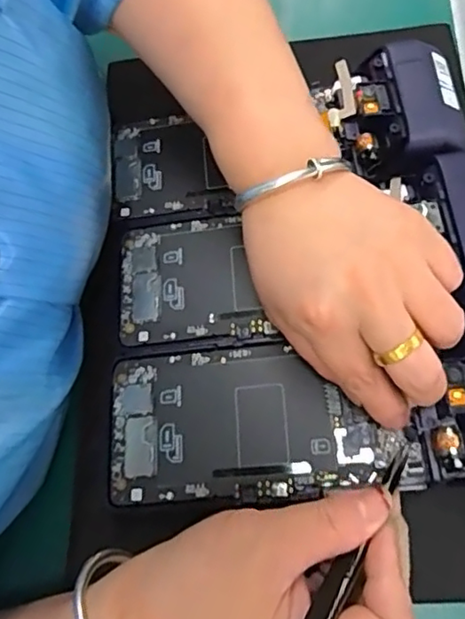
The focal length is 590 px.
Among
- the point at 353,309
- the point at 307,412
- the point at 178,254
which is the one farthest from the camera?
the point at 178,254

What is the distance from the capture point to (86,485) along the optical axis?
335 millimetres

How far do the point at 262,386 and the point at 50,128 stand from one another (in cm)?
16.9

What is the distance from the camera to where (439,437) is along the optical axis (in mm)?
278

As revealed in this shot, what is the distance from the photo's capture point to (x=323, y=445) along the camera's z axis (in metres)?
0.307

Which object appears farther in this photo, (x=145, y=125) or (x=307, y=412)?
(x=145, y=125)

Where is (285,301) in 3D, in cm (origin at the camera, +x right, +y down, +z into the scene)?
(2.3, -0.4, 26.1)

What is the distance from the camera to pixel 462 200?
0.297 meters

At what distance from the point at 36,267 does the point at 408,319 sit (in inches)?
6.39

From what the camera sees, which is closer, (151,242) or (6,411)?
(6,411)

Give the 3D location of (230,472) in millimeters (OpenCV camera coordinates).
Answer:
(-1, 80, 311)

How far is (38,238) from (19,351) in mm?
49

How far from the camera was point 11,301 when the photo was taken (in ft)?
0.826

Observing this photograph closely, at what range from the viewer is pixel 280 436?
0.313m

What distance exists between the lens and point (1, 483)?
0.861 feet

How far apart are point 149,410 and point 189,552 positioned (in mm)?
88

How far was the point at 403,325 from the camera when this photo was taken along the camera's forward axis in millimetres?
247

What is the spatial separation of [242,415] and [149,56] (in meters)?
0.197

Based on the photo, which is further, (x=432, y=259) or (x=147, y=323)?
(x=147, y=323)

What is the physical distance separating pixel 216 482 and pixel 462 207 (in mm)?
188

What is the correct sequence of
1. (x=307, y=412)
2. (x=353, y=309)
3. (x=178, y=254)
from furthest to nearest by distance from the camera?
(x=178, y=254) > (x=307, y=412) > (x=353, y=309)

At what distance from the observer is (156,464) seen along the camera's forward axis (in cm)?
31.9

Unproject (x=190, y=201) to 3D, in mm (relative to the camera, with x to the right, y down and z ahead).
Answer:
(-26, -68, 362)
